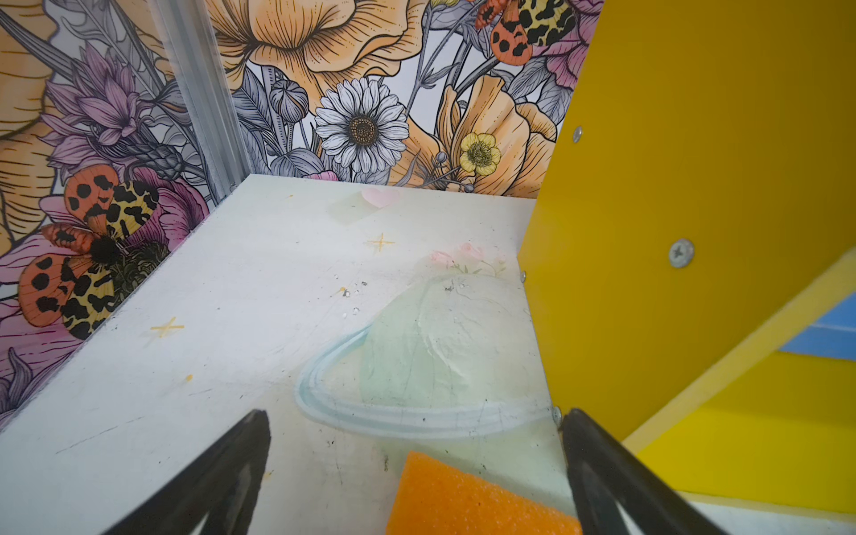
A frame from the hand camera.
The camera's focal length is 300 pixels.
Project the fingertip-to-orange sponge at (447, 500) vector onto the approach axis: how long is it?

2.3 cm

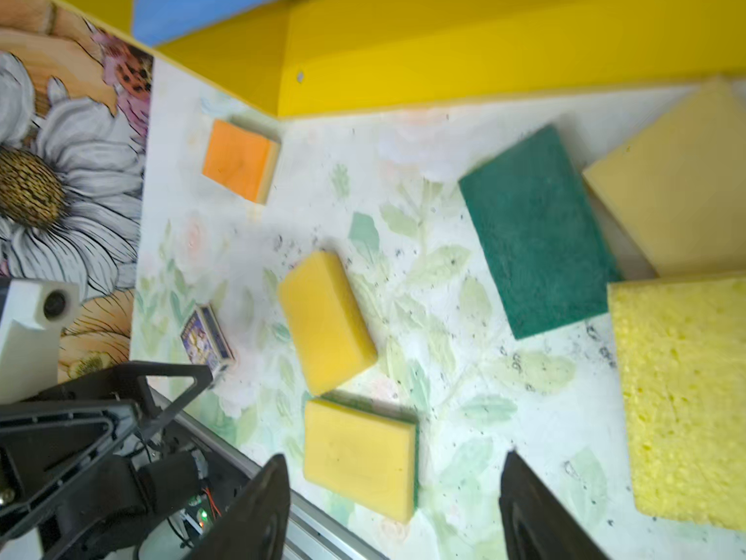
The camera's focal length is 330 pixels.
Project the fingertip-to-orange sponge at (241, 152) vector onto the approach axis: how long is it?

34.5 cm

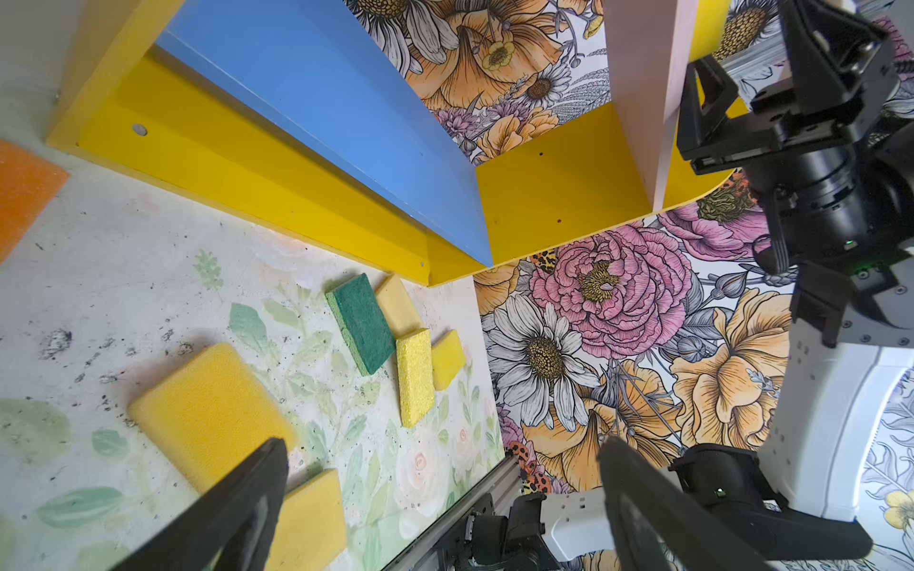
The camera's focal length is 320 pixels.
Project the fingertip-to-bare pink board at (664, 38) vector onto the approach axis: how long is it?

21.5 cm

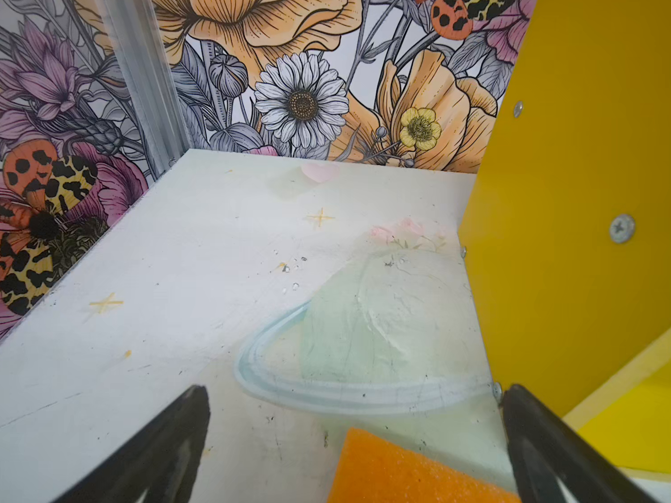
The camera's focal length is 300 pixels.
Project the fingertip-to-orange sponge at (384, 476) vector onto the approach axis: how long is it?

2.3 cm

